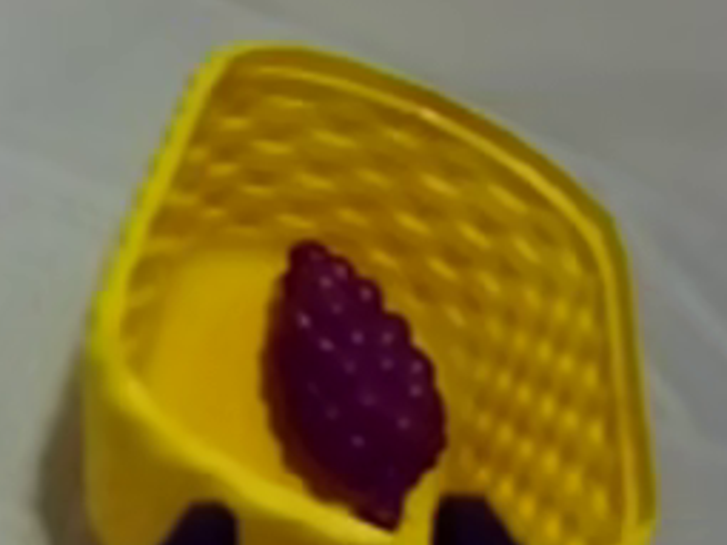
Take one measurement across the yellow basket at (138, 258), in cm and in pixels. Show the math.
Real span ~ 17.1 cm
Edges: (105, 268), (658, 526)
Apparent span = sqrt((658 - 105)**2 + (526 - 268)**2) = 610 px
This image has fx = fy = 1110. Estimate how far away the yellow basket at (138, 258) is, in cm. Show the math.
Depth = focal length * real span / apparent span = 1110 * 17.1 / 610 = 31.1 cm
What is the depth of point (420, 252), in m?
0.45
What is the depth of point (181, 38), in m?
0.55
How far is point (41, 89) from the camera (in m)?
0.48
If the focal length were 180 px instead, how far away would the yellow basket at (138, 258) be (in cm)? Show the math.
Depth = focal length * real span / apparent span = 180 * 17.1 / 610 = 5.0 cm
